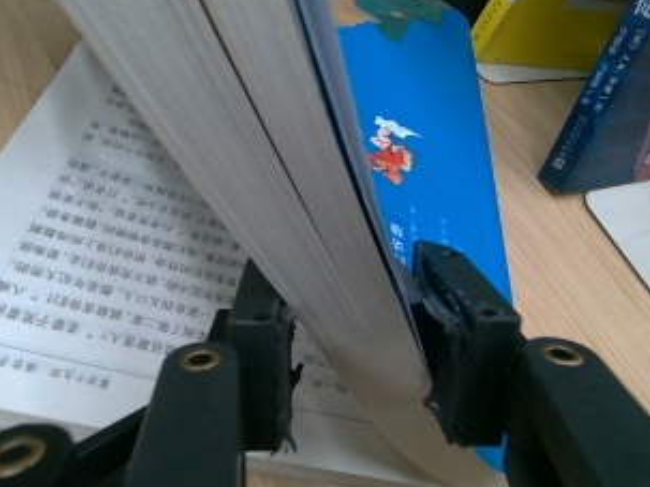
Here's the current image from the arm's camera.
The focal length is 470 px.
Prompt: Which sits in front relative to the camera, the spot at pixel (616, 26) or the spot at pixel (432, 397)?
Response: the spot at pixel (432, 397)

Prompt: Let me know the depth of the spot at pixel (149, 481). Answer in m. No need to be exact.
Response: about 0.05 m

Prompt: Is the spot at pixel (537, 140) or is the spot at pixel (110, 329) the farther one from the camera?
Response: the spot at pixel (537, 140)

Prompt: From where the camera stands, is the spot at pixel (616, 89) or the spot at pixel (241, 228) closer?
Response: the spot at pixel (241, 228)

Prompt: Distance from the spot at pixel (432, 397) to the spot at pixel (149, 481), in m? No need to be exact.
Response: about 0.06 m

